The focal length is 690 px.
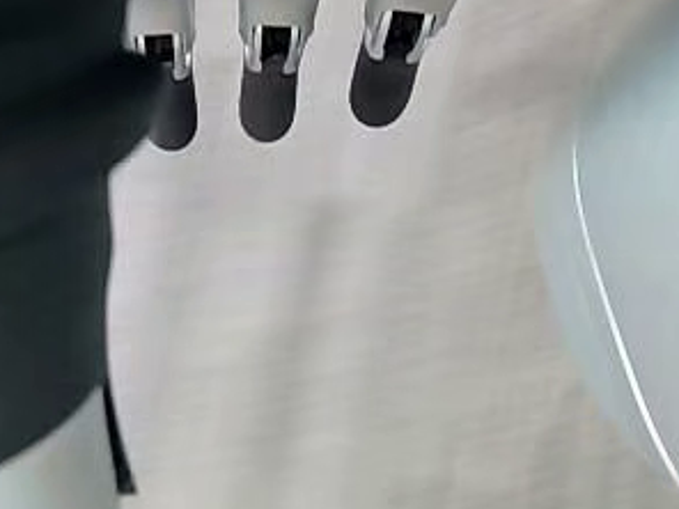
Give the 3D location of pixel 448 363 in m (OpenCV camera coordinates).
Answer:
(0.077, 0.079, 0.540)

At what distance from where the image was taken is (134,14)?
118 millimetres

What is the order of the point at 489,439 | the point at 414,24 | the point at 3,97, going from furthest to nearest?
the point at 489,439 > the point at 414,24 > the point at 3,97

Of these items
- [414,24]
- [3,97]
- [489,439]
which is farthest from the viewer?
[489,439]

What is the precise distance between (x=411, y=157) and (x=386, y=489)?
0.249m

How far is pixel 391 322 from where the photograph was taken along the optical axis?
0.549 metres

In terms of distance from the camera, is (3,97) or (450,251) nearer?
(3,97)

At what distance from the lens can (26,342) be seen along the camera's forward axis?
59 mm

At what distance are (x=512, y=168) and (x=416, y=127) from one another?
0.077 meters

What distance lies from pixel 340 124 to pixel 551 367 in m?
0.236

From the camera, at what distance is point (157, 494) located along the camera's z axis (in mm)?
572

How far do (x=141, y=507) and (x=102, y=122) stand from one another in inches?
22.79

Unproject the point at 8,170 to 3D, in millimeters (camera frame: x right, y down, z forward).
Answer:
(-27, -7, 52)

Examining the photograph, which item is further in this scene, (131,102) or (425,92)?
(425,92)

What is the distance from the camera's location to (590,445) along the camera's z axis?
52.0 cm

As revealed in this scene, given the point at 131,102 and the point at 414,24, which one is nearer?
the point at 131,102

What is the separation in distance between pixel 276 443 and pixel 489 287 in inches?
7.95

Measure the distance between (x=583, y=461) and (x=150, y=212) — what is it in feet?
1.235

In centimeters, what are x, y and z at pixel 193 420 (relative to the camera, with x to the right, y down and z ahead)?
(-11.9, 13.6, 57.1)

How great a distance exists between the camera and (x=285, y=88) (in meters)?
0.183

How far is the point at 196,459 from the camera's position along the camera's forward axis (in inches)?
22.37

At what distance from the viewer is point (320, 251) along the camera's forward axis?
1.840ft

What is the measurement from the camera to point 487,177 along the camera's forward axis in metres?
0.543
